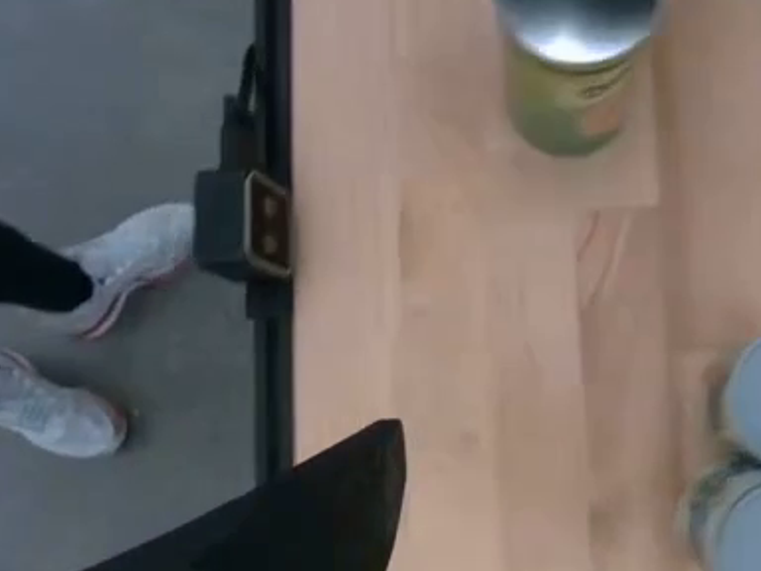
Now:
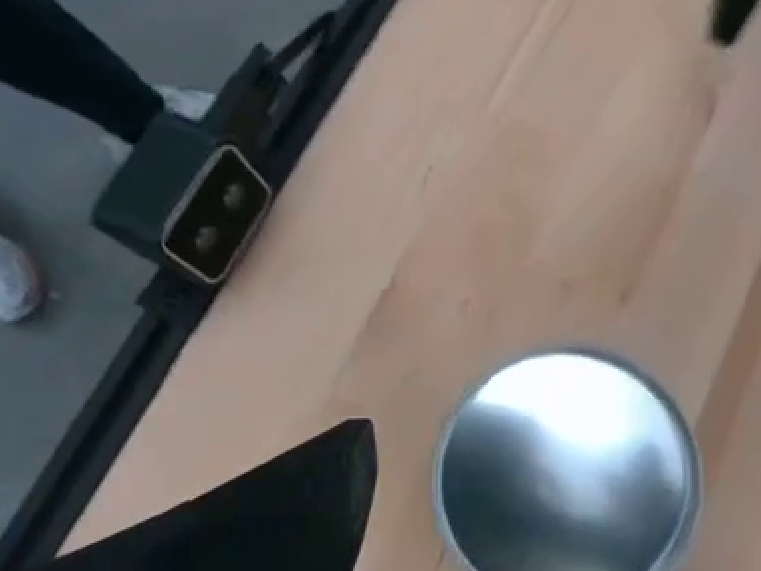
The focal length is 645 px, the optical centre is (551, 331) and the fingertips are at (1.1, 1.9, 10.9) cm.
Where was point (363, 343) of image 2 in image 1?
[408, 265]
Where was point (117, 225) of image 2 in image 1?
[215, 259]
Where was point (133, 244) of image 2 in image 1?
[227, 272]
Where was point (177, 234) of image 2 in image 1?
[254, 245]
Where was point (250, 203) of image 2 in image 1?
[282, 208]
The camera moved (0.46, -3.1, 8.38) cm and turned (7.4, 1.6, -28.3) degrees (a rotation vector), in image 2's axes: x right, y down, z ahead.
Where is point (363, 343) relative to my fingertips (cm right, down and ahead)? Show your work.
In image 1: (408, 265)
Lens distortion: small
With the camera's turn undone = (408, 265) rotated by (-7.4, -1.6, 28.3) degrees = (420, 281)
Parallax in y = 281 − 343 = -62 px
Pixels from centre = 281 − 331 = -50 px
Depth = (focal length × move down − pixels from centre × move ahead) ÷ parallax = (645 × (-3.1) − (-50) × 8.38) ÷ (-62) = (-1999.5 − (-419)) ÷ (-62) = -1580.5 ÷ (-62) = 25.5 cm
Right of the camera = (x − centre x) × depth ÷ focal length = (363 − 551) × 25.5 ÷ 645 = -7.4 cm
Down from the camera = (y − centre y) × depth ÷ focal length = (343 − 331) × 25.5 ÷ 645 = 0.5 cm
From the fingertips = (right, down, depth) − fingertips = (-7.4, 0.5, 25.5) − (1.1, 1.9, 10.9) = (-8.5, -1.4, 14.6) cm
Between the fingers? no
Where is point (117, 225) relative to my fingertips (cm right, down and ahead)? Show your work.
In image 1: (215, 259)
Lens distortion: small
With the camera's turn undone = (215, 259) rotated by (-7.4, -1.6, 28.3) degrees = (254, 185)
Parallax in x = 254 − 117 = 137 px
Pixels from centre = 254 − 551 = -297 px
Depth = (focal length × move right − pixels from centre × move ahead) ÷ parallax = (645 × 0.46 − (-297) × 8.38) ÷ 137 = (296.7 − (-2488.86)) ÷ 137 = 2785.56 ÷ 137 = 20.3 cm
Right of the camera = (x − centre x) × depth ÷ focal length = (117 − 551) × 20.3 ÷ 645 = -13.7 cm
Down from the camera = (y − centre y) × depth ÷ focal length = (225 − 331) × 20.3 ÷ 645 = -3.3 cm
From the fingertips = (right, down, depth) − fingertips = (-13.7, -3.3, 20.3) − (1.1, 1.9, 10.9) = (-14.8, -5.2, 9.4) cm
Between the fingers? no
